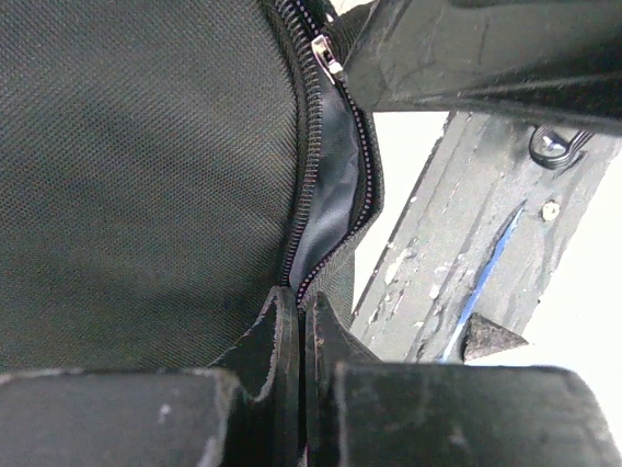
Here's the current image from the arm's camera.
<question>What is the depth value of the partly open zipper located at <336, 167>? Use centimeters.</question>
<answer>13</answer>
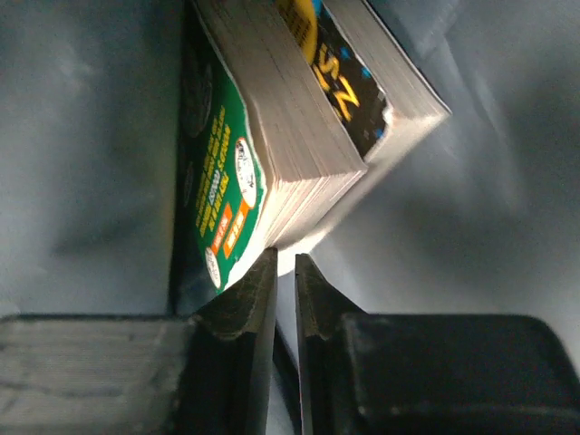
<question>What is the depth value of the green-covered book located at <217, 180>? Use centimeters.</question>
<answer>14</answer>
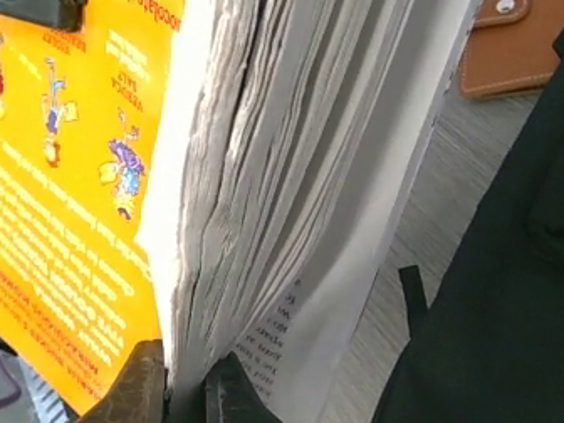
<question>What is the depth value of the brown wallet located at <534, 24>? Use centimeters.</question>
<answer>39</answer>
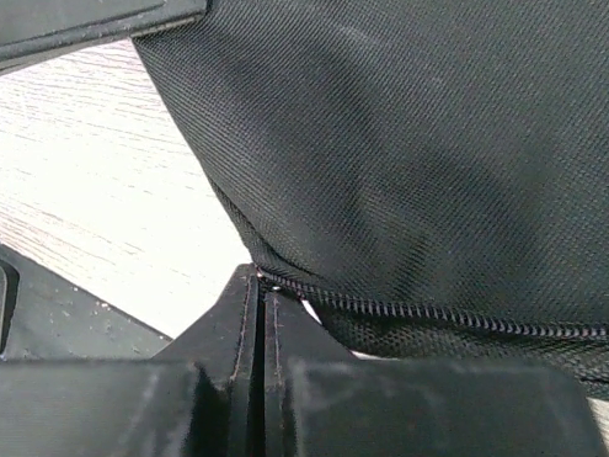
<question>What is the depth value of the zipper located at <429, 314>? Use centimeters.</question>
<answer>15</answer>
